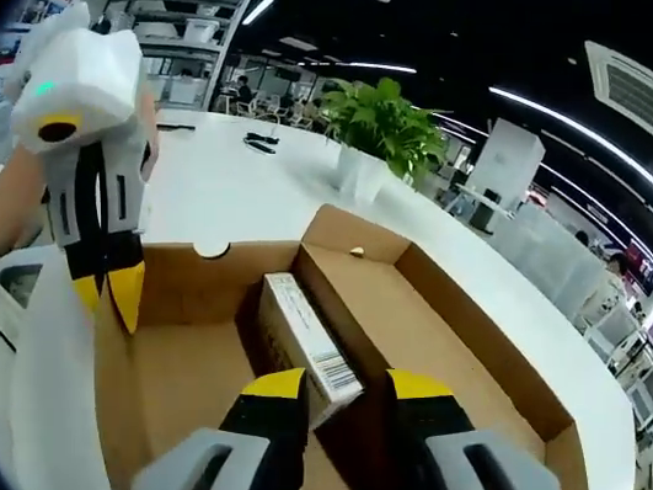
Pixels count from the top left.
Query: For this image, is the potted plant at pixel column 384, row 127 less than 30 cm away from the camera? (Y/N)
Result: N
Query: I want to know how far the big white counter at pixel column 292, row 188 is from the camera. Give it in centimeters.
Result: Roughly 58.8 cm.
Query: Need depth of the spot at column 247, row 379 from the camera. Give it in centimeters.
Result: It's roughly 18.5 cm from the lens.
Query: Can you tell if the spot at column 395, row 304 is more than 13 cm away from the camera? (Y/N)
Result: Y
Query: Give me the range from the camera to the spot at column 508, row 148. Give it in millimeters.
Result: It's about 4115 mm away.
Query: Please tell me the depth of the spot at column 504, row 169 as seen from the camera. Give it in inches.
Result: Close to 167.2 in.
